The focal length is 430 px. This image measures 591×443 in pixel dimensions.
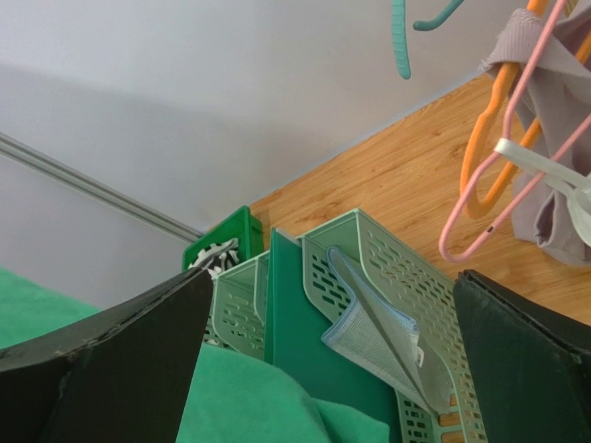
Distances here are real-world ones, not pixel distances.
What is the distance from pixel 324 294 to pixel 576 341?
17.20 inches

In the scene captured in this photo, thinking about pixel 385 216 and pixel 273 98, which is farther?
pixel 273 98

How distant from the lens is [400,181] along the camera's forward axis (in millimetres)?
824

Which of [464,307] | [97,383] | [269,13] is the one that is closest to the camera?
[97,383]

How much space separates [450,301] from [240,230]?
0.63 m

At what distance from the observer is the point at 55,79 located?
2.806 feet

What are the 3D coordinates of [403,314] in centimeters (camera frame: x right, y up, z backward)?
(11.4, -9.9, -44.2)

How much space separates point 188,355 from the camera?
0.428ft

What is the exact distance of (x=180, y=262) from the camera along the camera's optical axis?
48.46 inches

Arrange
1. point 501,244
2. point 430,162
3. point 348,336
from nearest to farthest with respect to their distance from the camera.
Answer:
point 348,336
point 501,244
point 430,162

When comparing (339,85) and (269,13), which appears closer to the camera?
(269,13)

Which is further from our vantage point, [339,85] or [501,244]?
[339,85]

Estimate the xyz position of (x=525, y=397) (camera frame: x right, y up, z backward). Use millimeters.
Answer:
(50, -38, -88)

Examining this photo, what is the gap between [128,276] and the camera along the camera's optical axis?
1094 mm

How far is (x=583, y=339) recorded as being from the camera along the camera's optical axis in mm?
76

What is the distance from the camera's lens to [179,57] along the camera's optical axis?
2.649 feet

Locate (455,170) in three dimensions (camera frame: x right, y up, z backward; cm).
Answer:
(28.8, 9.2, -74.6)

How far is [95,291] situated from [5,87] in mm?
458

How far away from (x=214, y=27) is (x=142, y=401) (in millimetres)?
764

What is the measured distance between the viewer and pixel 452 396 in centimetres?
57.7

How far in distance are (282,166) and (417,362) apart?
26.41 inches

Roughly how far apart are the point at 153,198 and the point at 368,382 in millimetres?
832

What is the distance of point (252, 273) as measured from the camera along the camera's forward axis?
604 millimetres
